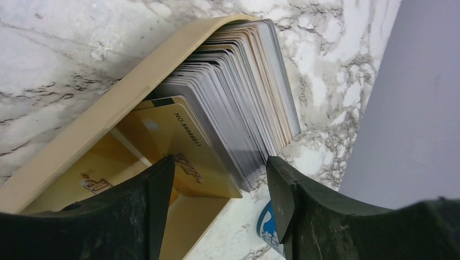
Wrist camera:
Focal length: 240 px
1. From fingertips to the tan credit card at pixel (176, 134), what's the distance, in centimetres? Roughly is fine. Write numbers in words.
Four centimetres
